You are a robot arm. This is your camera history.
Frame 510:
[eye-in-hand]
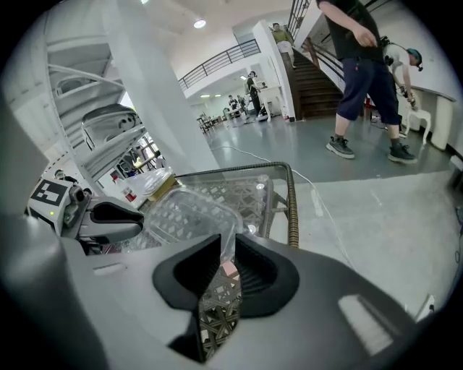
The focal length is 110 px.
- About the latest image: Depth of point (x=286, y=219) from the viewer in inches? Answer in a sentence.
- Point (x=286, y=219) sits 8.1 in from the camera.
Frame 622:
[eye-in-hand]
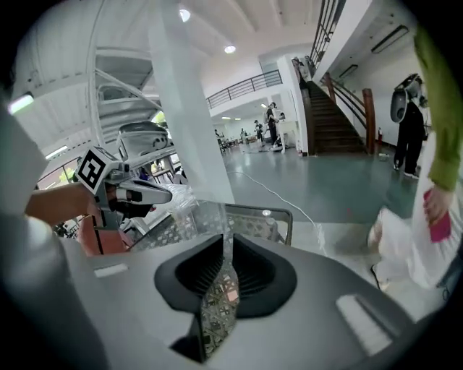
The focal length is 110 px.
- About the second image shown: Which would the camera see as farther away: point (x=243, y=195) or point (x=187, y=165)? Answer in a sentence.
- From the camera's viewpoint, the farther of point (x=243, y=195) and point (x=187, y=165) is point (x=243, y=195).
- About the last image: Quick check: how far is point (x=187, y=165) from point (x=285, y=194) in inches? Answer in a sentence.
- Point (x=187, y=165) and point (x=285, y=194) sit about 41.1 in from each other.
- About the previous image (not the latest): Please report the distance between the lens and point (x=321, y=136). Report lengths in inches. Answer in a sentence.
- Looking through the camera, point (x=321, y=136) is about 41.1 in away.
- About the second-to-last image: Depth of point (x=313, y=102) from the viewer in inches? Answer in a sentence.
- From where the picture was taken, point (x=313, y=102) is about 64.5 in away.
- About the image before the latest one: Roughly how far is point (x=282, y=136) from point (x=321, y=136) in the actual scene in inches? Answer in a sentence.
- As the crow flies, point (x=282, y=136) to point (x=321, y=136) is 20.9 in.
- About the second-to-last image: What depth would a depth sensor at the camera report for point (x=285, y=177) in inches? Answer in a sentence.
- Point (x=285, y=177) sits 12.2 in from the camera.
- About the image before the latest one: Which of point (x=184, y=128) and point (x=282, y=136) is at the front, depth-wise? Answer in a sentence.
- Out of point (x=184, y=128) and point (x=282, y=136), closest to the camera is point (x=184, y=128).
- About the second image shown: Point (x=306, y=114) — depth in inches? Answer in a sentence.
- Point (x=306, y=114) is at a depth of 63.1 in.
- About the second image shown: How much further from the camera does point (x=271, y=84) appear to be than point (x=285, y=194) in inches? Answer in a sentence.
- Behind point (x=285, y=194), at a greater camera distance, sits point (x=271, y=84), by 118.8 in.
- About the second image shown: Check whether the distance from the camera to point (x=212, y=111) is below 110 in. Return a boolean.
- False
